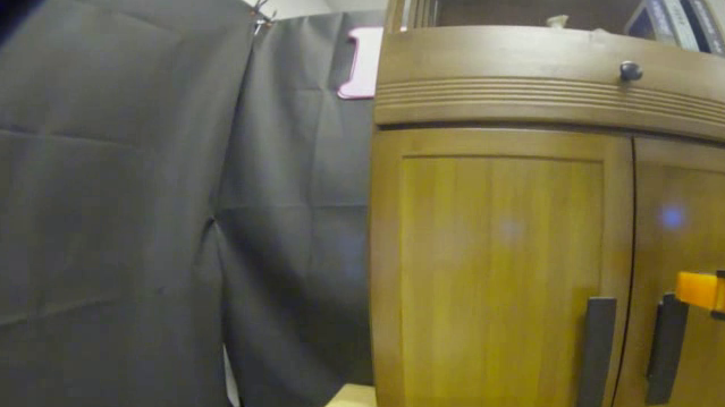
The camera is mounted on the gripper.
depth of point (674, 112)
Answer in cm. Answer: 29.9 cm
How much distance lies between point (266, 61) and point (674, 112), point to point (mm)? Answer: 1184 mm
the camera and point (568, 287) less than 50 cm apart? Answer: Yep
